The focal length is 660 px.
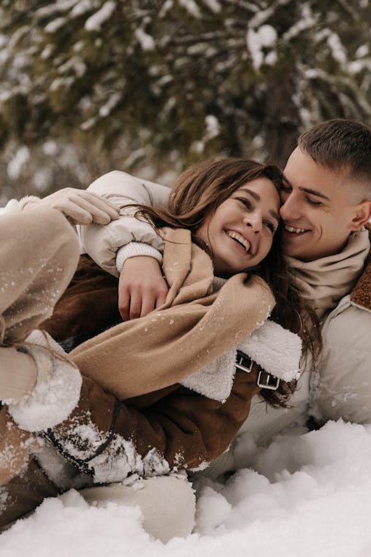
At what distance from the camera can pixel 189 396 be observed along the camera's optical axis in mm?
2041

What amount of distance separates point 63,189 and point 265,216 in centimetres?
71

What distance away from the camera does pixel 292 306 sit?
233 centimetres

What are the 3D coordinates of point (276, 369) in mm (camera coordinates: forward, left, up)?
(2069, -282, -283)

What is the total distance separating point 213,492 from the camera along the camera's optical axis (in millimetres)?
2185

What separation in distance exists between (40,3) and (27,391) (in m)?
4.44

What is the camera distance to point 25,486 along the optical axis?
6.07ft

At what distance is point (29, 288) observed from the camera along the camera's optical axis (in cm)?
164

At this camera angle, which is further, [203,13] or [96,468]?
[203,13]

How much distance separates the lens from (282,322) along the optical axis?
7.49 ft

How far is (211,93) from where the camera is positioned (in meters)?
5.83

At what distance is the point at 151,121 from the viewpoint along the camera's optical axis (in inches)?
229

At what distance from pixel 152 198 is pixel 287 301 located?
0.76 metres

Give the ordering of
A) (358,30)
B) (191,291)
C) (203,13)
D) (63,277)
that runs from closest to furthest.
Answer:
1. (63,277)
2. (191,291)
3. (203,13)
4. (358,30)

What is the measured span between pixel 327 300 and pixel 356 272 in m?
0.15

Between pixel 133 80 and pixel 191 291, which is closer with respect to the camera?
pixel 191 291

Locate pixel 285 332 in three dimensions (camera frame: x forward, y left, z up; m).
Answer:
(2.11, -0.32, -0.17)

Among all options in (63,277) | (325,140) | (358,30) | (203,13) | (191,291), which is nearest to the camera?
(63,277)

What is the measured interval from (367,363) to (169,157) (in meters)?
4.41

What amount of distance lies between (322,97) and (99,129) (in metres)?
1.90

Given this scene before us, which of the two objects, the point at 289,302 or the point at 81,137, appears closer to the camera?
the point at 289,302

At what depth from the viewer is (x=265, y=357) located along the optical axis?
6.77 ft

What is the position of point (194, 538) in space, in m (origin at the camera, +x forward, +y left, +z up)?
(1.77, -0.03, -0.70)
